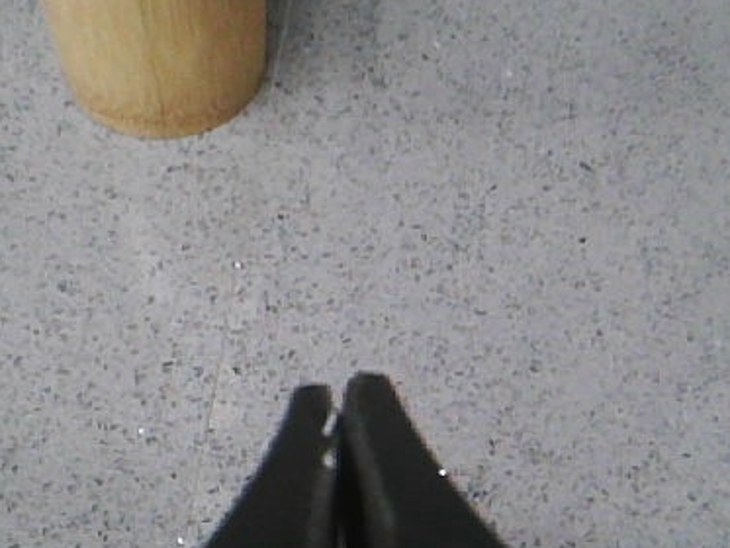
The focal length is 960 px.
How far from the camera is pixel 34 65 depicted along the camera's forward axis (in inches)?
14.47

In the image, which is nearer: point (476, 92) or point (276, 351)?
point (276, 351)

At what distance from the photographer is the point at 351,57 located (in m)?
0.383

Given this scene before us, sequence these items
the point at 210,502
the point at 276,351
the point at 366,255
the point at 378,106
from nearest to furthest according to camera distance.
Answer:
the point at 210,502 < the point at 276,351 < the point at 366,255 < the point at 378,106

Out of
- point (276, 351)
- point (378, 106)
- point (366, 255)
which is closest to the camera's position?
point (276, 351)

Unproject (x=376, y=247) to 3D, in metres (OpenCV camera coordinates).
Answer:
(0.004, -0.009, 0.339)

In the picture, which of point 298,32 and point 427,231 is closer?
point 427,231

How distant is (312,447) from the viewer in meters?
0.097

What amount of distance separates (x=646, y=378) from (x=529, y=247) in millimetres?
59

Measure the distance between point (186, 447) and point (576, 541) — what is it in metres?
0.119

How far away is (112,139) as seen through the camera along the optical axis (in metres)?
0.352

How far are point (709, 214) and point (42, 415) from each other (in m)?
0.241

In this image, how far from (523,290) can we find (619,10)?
14.9cm

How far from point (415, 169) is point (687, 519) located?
147 millimetres

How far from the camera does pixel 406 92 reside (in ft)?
1.232

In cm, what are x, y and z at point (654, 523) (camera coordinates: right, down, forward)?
(8.6, 7.3, 29.8)

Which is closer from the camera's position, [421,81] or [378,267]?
[378,267]

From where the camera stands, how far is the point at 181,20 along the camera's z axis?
0.302 meters

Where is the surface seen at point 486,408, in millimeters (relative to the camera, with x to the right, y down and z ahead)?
(38, 42, 312)

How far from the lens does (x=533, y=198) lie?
355 mm

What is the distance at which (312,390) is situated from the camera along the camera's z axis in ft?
0.372

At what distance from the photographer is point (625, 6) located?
16.11 inches

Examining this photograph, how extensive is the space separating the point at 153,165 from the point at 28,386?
92 millimetres
